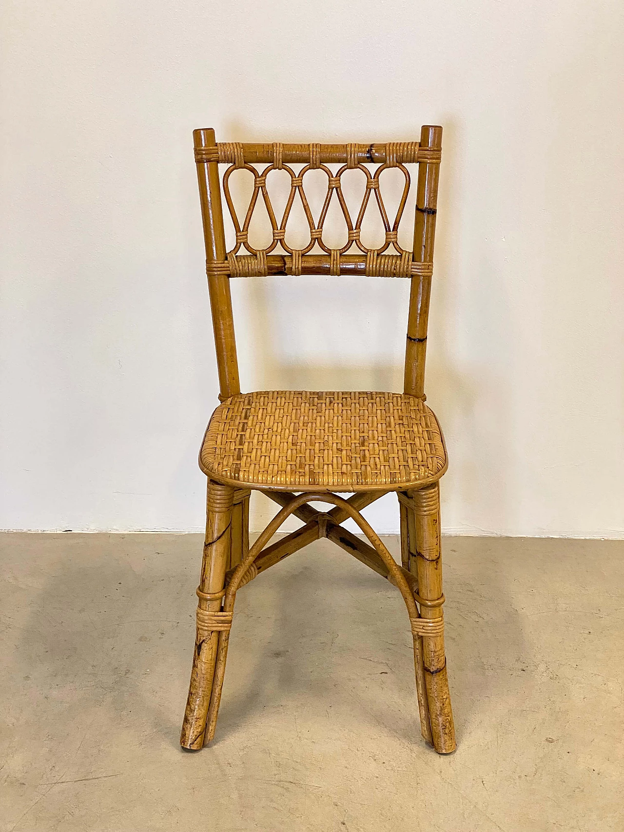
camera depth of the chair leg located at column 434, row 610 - 1.86 m
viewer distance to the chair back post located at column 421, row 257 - 2.00 m
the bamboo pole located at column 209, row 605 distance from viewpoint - 1.86 m
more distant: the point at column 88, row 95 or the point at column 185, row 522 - the point at column 185, row 522
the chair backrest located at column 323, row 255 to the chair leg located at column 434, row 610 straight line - 0.64 m
